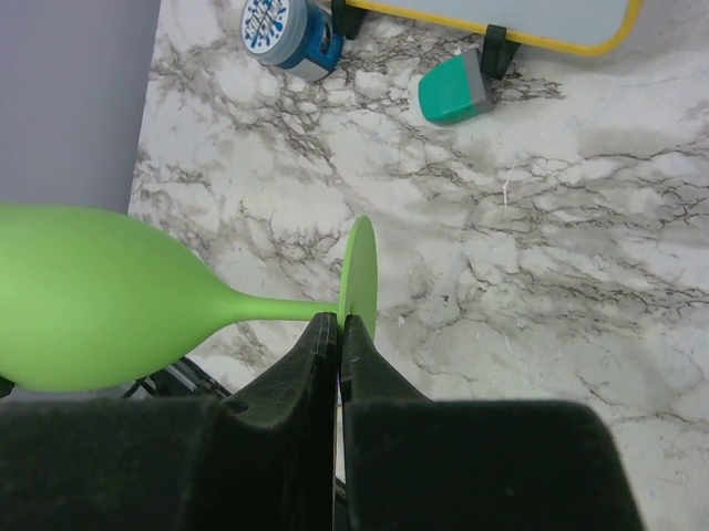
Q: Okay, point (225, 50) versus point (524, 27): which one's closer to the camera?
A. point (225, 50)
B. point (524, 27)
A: B
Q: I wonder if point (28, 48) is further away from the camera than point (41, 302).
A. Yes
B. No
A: A
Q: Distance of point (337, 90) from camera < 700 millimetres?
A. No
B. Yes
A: B
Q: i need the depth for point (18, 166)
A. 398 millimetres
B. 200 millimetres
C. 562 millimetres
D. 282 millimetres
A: C
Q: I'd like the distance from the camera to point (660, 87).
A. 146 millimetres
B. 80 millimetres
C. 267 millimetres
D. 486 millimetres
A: C
